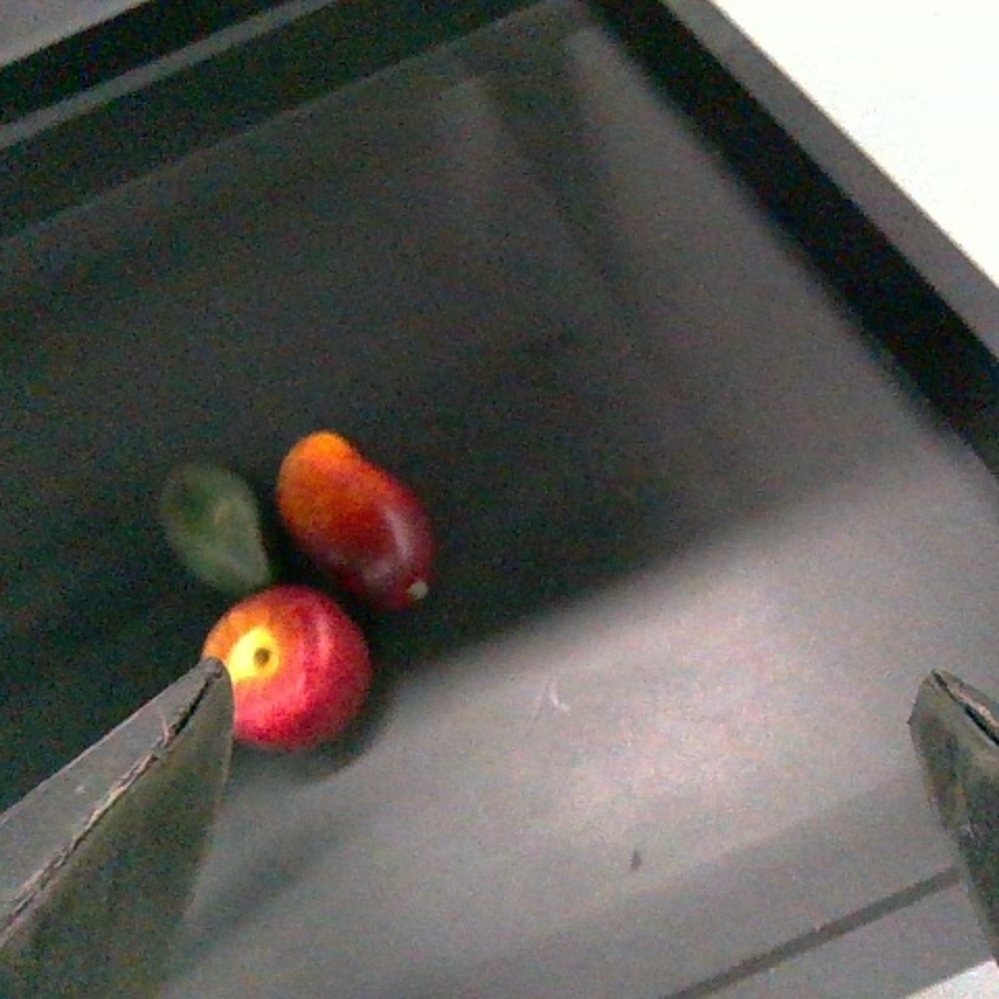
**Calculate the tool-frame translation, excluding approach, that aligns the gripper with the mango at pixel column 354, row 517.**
85 millimeters to the left; 147 millimeters down.

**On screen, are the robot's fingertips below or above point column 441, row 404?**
Below.

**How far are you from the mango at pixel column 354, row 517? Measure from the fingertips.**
About 336 millimeters.

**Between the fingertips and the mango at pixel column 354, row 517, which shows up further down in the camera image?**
The fingertips.

